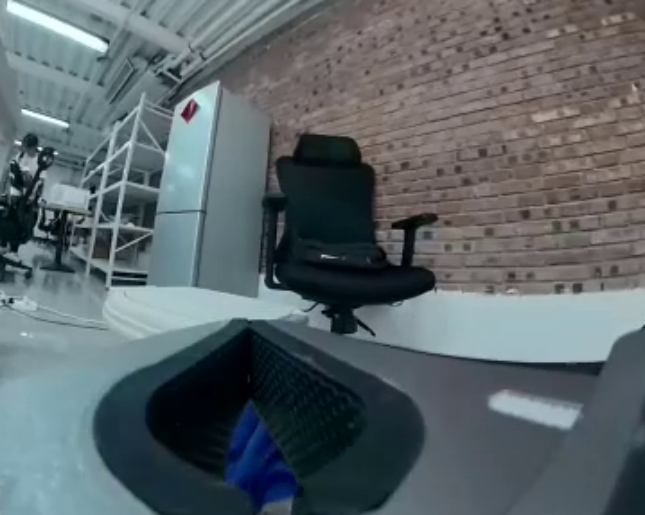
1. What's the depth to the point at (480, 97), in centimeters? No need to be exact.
113 cm
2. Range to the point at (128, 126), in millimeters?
2238 mm
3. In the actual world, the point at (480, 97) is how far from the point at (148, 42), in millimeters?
3351 mm
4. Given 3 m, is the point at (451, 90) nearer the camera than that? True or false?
true
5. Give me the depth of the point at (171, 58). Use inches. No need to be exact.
85 in
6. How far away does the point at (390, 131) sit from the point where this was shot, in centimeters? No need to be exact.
138 cm
